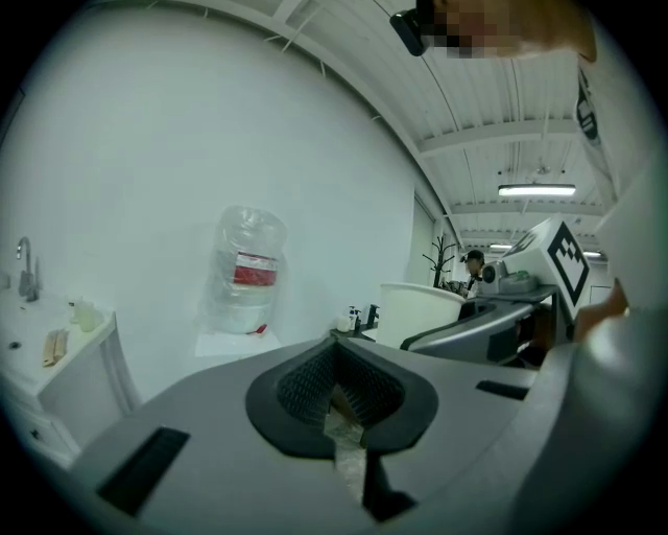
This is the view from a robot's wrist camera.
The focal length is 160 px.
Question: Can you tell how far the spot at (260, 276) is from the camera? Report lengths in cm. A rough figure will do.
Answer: 49 cm or so.

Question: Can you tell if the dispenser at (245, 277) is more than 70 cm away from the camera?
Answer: No.

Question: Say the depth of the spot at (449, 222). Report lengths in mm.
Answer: Its depth is about 3314 mm.

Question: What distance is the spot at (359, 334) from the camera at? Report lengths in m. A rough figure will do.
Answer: It's about 1.03 m away.

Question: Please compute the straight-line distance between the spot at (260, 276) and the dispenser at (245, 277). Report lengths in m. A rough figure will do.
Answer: About 0.05 m.

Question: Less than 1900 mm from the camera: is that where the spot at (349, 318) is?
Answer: Yes.

